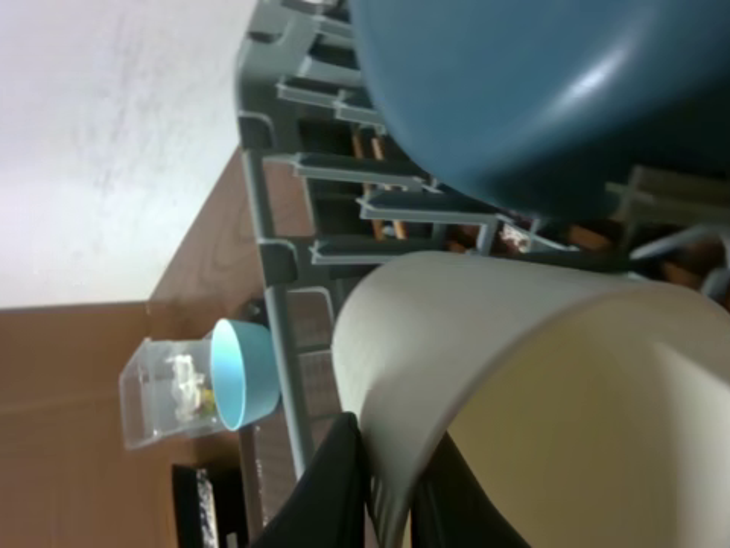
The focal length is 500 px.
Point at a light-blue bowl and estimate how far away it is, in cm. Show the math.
Position in the image: (244, 360)
Opposite edges: (236, 321), (251, 422)
Size in the image = √((251 - 236)² + (422 - 321)²) = 102 px
True size ≈ 10.5 cm
Depth = focal length × true size / size in the image = 500 × 10.5 / 102 = 51.5 cm
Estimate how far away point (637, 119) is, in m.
0.119
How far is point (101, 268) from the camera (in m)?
0.970
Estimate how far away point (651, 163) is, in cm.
12.8
